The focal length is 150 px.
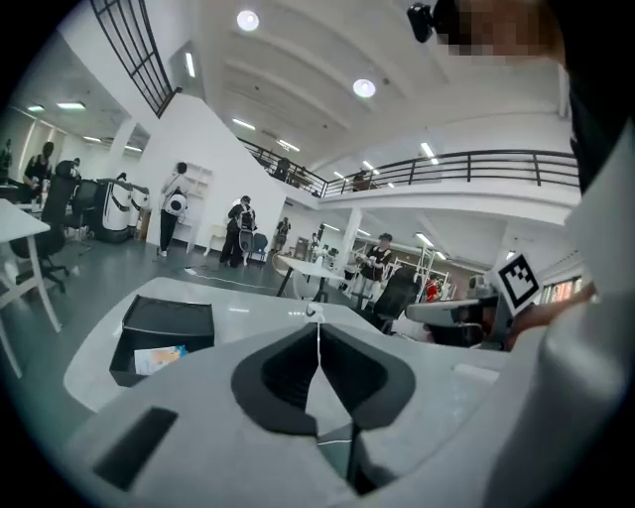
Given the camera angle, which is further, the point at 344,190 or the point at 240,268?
the point at 344,190

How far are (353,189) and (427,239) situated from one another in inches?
119.87

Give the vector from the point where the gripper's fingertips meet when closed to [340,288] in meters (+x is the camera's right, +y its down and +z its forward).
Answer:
(0.680, 1.134, 4.328)

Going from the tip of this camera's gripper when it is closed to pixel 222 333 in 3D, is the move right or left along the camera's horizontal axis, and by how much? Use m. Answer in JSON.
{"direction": "left", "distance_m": 0.330}

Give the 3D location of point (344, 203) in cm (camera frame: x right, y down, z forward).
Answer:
(87.2, -148.6, 475.3)

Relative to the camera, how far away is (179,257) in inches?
93.53

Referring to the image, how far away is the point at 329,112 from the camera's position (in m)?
4.849

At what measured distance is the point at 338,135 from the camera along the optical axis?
6085 mm

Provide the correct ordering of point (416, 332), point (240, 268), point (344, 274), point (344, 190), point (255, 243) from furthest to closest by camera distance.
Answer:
point (344, 190), point (344, 274), point (255, 243), point (240, 268), point (416, 332)

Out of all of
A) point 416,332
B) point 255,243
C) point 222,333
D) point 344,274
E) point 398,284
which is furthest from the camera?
point 344,274

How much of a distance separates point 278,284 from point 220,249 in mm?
1914

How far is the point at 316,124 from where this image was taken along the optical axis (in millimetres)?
5716

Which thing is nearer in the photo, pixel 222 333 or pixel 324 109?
pixel 222 333

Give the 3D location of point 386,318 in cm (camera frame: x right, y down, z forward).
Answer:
(63.5, 65.1, 125.1)

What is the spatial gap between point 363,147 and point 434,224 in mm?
3770

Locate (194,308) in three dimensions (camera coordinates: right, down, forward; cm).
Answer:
(-38.7, 18.5, 37.5)

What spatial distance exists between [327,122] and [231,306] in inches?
301.58

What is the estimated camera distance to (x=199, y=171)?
2.782 meters

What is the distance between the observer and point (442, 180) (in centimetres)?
261.2

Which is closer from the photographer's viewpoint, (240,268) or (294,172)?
(240,268)

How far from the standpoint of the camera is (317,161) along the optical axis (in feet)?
25.198

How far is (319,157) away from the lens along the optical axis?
7502 mm

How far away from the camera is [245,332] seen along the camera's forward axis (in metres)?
0.468

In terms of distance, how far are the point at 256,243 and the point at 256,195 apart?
49.89 inches

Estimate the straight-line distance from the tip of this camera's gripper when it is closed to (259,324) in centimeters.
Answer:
55.4

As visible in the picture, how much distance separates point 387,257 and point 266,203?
326.6 cm

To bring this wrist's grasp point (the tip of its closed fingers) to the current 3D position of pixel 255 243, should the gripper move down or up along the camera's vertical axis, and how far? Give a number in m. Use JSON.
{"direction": "up", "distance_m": 0.199}
